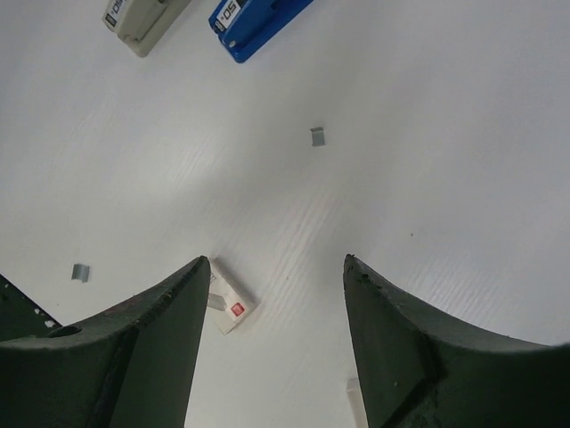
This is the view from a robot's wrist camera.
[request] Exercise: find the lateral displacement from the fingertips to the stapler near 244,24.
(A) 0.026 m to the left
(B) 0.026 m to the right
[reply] A
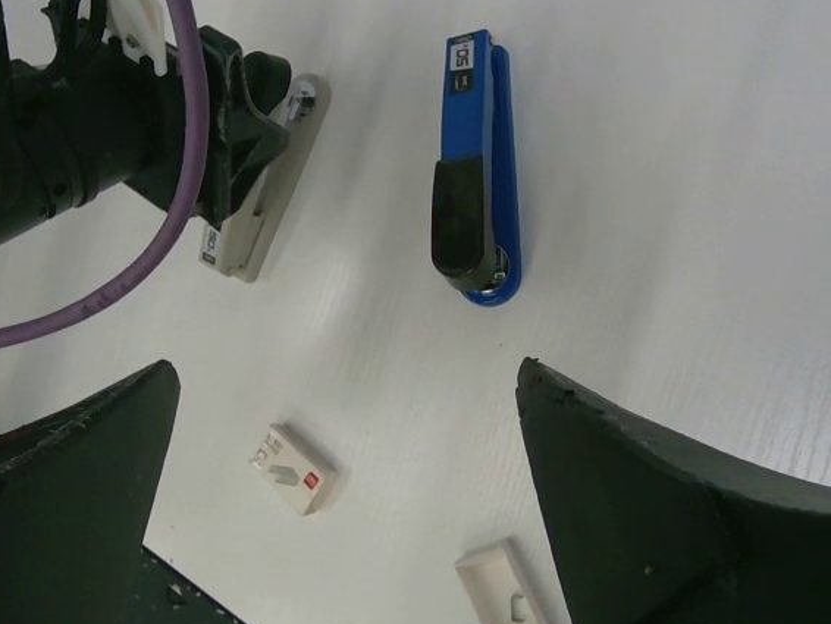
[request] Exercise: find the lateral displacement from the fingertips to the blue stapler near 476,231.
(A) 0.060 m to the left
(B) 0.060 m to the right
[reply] B
